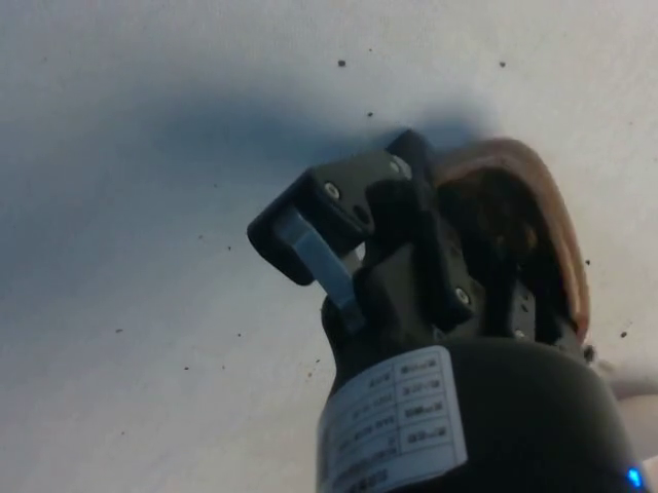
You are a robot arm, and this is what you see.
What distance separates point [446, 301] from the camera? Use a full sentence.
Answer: The estimated depth of point [446, 301] from the camera is 7.3in.
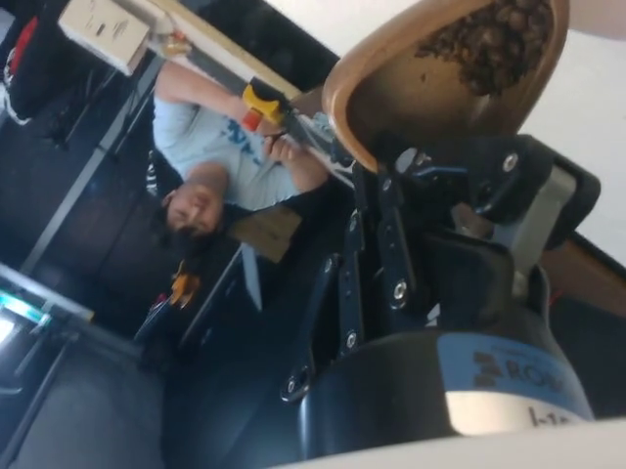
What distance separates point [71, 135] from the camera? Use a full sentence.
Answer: The estimated depth of point [71, 135] from the camera is 168.3in.
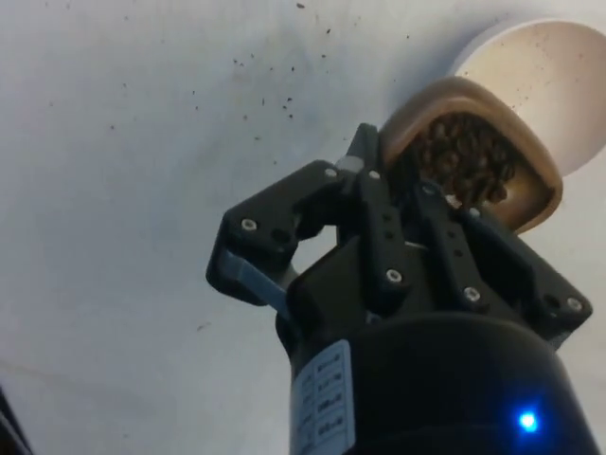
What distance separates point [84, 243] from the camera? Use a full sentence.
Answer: The estimated depth of point [84, 243] from the camera is 19.8in.
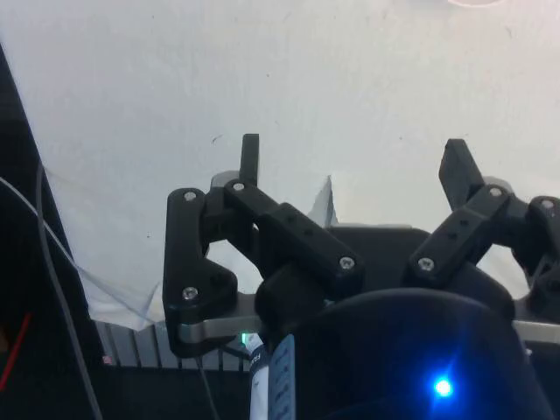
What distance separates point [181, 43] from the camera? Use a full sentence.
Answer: The estimated depth of point [181, 43] from the camera is 22.5in.
